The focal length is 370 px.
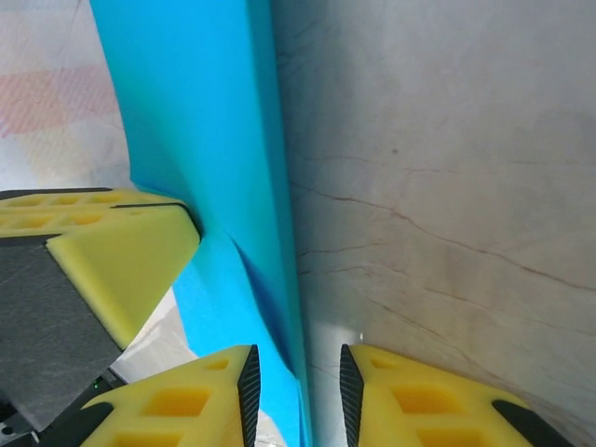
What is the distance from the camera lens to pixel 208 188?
0.105 metres

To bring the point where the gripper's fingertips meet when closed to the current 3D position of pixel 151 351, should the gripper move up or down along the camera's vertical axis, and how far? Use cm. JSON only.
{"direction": "down", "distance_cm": 4.9}

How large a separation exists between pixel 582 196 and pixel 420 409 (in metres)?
0.048

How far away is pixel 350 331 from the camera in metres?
0.093

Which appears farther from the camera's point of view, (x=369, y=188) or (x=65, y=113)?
(x=65, y=113)

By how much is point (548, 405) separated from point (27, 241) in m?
0.113

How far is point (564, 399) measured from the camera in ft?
0.203

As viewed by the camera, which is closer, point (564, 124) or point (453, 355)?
point (564, 124)

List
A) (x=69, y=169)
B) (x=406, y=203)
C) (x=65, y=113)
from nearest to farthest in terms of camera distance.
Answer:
(x=406, y=203) < (x=65, y=113) < (x=69, y=169)

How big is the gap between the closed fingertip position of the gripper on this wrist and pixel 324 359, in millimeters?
16

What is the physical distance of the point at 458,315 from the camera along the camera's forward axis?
0.069 m

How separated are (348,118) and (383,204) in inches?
0.68

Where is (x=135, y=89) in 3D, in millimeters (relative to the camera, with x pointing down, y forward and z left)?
(-42, 113, 49)

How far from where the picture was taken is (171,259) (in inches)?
4.26

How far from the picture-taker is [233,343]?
0.136 metres

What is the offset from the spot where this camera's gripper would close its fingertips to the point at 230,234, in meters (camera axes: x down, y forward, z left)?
(-0.032, 0.013, 0.020)

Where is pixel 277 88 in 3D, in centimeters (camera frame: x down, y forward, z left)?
(-2.8, 7.5, 0.3)

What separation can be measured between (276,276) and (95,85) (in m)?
0.101

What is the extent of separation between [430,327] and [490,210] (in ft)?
0.096

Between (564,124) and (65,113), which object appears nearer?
(564,124)

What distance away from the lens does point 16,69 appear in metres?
0.186

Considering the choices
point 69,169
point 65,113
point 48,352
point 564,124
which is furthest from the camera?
point 69,169

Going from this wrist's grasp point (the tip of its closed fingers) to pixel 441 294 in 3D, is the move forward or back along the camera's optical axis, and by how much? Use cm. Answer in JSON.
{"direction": "back", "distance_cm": 2.3}

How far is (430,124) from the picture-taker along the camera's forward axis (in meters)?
0.058

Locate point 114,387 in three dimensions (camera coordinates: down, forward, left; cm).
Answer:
(17.6, 39.1, 19.4)

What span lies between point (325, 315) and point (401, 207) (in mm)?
42

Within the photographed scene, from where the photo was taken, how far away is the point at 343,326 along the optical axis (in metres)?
0.094
